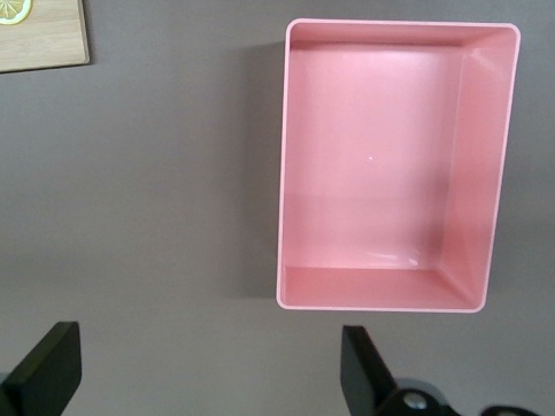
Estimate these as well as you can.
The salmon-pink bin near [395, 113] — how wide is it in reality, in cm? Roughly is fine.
25 cm
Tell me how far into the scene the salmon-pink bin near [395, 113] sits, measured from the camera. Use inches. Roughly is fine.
22 in
